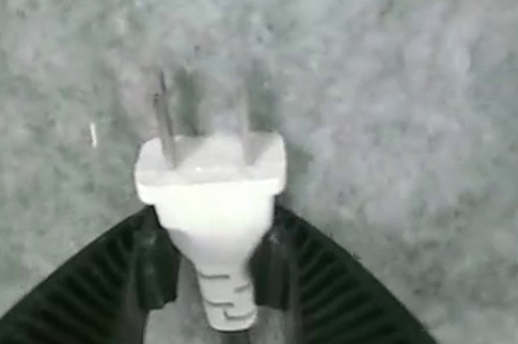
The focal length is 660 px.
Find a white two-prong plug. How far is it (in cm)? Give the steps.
Pixel: (207, 182)
Endpoints: (141, 197), (270, 225)
Size in pixels = sqrt((270 - 141)^2 + (225 - 197)^2) = 132 px
Physical size: about 2.2 cm
Depth = focal length * physical size / size in pixels = 660 * 2.2 / 132 = 11.0 cm
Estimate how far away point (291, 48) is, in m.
0.104
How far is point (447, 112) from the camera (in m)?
0.107
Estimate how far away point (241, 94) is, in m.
0.107
